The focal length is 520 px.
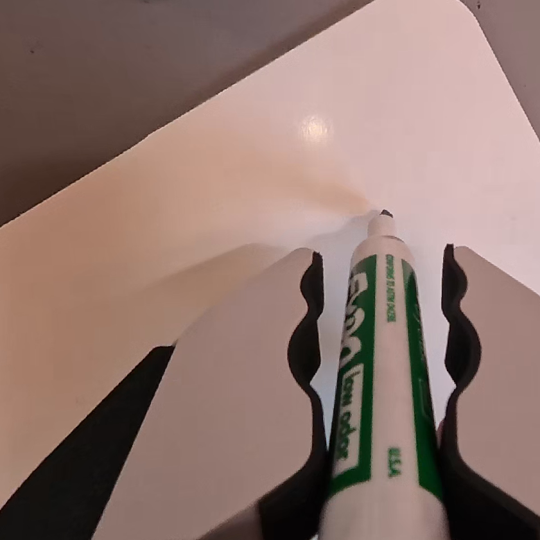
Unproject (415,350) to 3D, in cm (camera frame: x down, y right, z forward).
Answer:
(1.5, 2.8, 9.2)

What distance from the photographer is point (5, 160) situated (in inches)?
7.78

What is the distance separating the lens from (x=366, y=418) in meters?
0.08

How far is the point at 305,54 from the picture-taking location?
0.17 metres

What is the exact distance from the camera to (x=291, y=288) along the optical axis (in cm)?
11.1

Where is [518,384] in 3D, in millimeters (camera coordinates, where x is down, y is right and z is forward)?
(19, 41, 78)

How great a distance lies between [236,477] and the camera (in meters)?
0.07

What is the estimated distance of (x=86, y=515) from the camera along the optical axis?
0.07 m

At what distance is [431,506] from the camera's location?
6.5 centimetres

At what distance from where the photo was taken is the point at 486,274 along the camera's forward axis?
0.348 feet

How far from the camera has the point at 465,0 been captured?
6.05 inches
